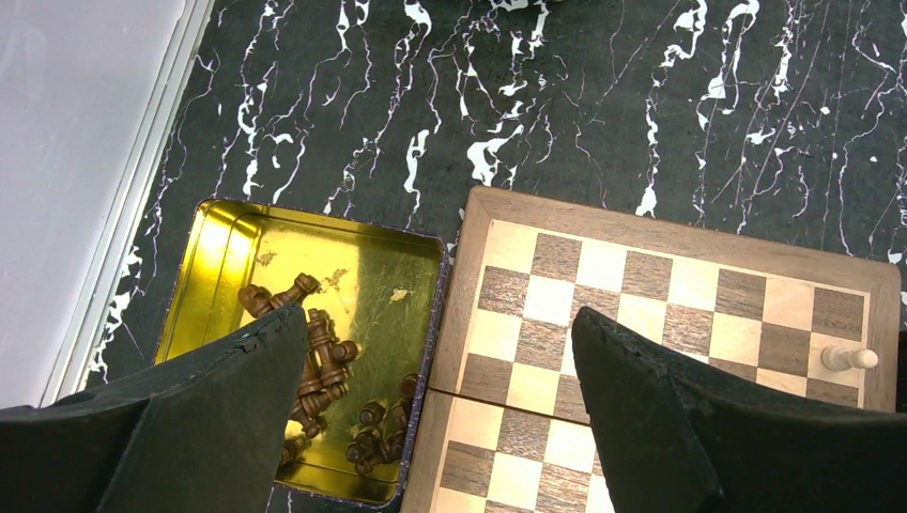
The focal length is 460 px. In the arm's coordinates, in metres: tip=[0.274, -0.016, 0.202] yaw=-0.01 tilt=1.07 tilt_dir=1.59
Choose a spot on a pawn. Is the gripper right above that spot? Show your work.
Pawn: at (842, 358)
Where the gripper would land: (454, 334)
Gap right in the image ~ 0.241 m
Gap up in the image ~ -0.016 m
Image right, in the arm's axes = (cos(yaw), sin(yaw)) = (cos(-0.01), sin(-0.01)) = (1.000, -0.010)
Image up, in the arm's axes = (-sin(yaw), cos(yaw)) = (0.010, 1.000)
Move = gap right * image right + gap up * image up = 0.241 * (1.000, -0.010) + (-0.016) * (0.010, 1.000) = (0.241, -0.018) m
New position = tip + move = (0.274, -0.016) + (0.241, -0.018) = (0.515, -0.034) m
Length of the move = sqrt(0.241**2 + (-0.018)**2) = 0.242 m
Lined up (within 0.02 m)? 0.242 >= 0.02, so no
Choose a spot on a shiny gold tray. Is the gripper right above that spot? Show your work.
Shiny gold tray: at (256, 245)
Where the gripper would land: (454, 334)
Gap right in the image ~ -0.152 m
Gap up in the image ~ 0.067 m
Image right, in the arm's axes = (cos(yaw), sin(yaw)) = (cos(-0.01), sin(-0.01)) = (1.000, -0.010)
Image up, in the arm's axes = (-sin(yaw), cos(yaw)) = (0.010, 1.000)
Move = gap right * image right + gap up * image up = -0.152 * (1.000, -0.010) + 0.067 * (0.010, 1.000) = (-0.151, 0.069) m
New position = tip + move = (0.274, -0.016) + (-0.151, 0.069) = (0.123, 0.053) m
Length of the move = sqrt((-0.151)**2 + 0.069**2) = 0.166 m
Lined up (within 0.02 m)? 0.166 >= 0.02, so no
